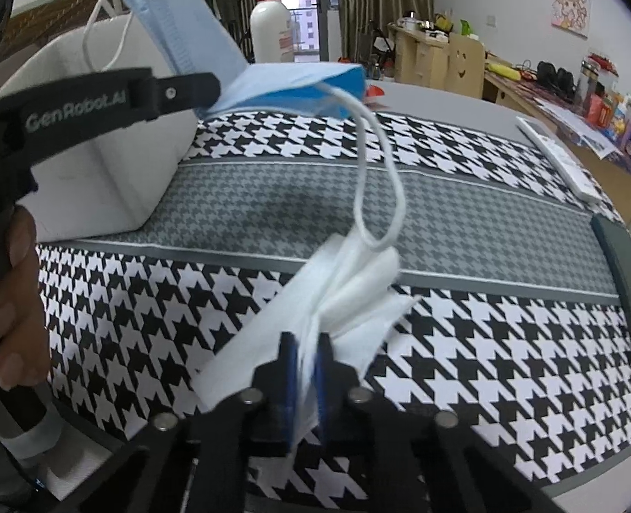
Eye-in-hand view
Prompt: Tell me the distance from the camera to the white folded mask located at (336, 287). I need it in cm. Round it. Reply in plain English.
Response: Roughly 14cm.

Prompt: How far does the camera sit from the houndstooth cloth located at (487, 324)? I need it in cm. Round it. Reply in plain English.
Response: Depth: 13cm.

Prompt: Report the depth value at pixel (165, 278). I need it in cm. Round it. Reply in plain English.
Response: Somewhere near 16cm.

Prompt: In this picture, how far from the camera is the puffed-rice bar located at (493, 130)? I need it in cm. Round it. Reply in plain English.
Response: This photo doesn't show any puffed-rice bar.

